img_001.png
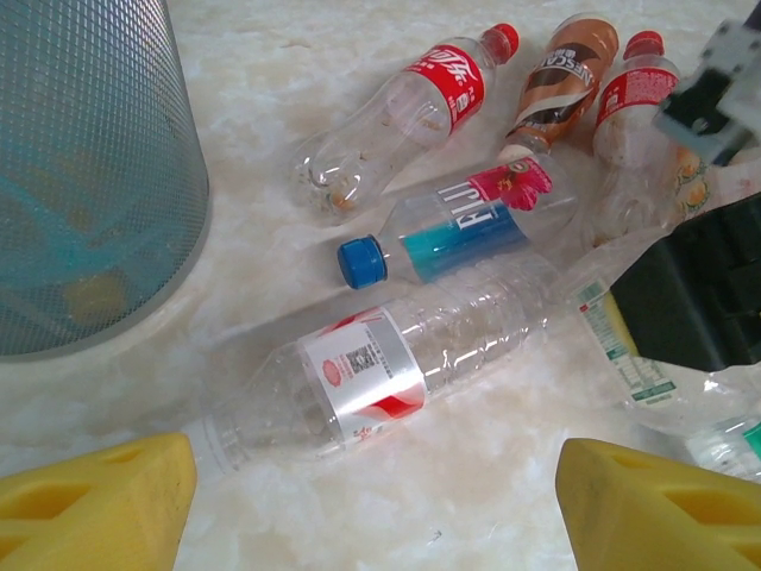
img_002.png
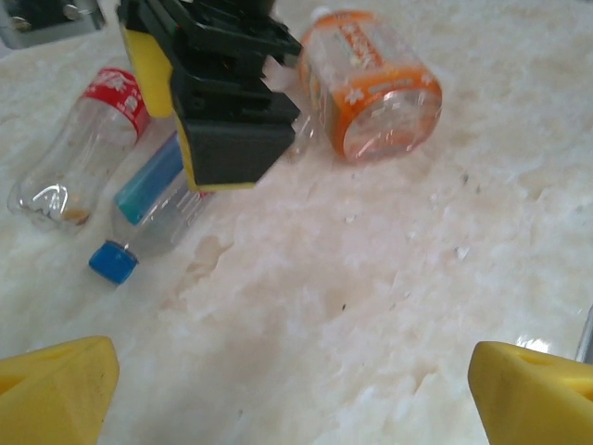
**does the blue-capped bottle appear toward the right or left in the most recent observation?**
Left

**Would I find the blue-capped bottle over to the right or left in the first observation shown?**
Right

